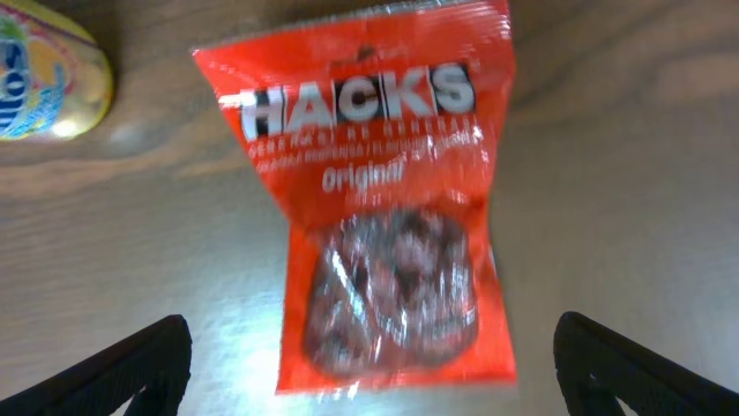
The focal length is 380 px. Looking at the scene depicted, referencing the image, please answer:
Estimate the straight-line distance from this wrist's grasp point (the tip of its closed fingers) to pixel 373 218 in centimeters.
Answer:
5.4

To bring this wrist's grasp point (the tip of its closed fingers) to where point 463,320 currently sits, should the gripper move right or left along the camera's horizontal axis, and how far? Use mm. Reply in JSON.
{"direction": "right", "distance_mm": 40}

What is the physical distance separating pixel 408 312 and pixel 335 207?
5.1 centimetres

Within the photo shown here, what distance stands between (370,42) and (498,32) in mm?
46

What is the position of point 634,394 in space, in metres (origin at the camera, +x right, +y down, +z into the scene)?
(0.046, 0.032, 0.063)

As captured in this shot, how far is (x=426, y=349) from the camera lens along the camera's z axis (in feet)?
0.505

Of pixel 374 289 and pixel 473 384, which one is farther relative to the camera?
pixel 473 384

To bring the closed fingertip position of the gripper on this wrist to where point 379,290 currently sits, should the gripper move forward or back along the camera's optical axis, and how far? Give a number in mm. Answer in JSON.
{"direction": "forward", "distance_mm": 50}

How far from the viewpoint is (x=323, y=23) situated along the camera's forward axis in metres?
0.124

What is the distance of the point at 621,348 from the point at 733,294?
0.166 m

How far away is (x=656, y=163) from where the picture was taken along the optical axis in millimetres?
171

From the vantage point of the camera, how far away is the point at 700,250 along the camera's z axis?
0.175 metres

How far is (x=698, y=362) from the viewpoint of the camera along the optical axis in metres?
0.181

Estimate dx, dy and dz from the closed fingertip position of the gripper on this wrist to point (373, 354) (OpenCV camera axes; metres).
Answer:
(0.003, 0.025, 0.057)

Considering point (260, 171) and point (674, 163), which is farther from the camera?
point (674, 163)

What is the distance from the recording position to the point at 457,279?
150 millimetres

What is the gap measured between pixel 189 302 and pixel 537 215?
17.4cm

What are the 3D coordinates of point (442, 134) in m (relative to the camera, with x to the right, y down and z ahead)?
(0.028, -0.026, 0.136)

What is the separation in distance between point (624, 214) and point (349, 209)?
0.433 feet

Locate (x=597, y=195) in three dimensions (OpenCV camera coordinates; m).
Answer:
(0.108, -0.005, 0.174)

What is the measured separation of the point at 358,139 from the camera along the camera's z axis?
0.438 feet

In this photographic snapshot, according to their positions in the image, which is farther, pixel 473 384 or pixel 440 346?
pixel 473 384

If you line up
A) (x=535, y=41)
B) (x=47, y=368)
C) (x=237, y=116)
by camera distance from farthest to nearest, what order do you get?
1. (x=47, y=368)
2. (x=535, y=41)
3. (x=237, y=116)

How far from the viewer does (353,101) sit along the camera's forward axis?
13.3 cm

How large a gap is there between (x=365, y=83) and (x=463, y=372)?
12.8 centimetres

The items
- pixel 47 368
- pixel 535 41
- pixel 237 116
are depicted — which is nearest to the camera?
pixel 237 116

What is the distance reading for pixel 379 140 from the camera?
134mm
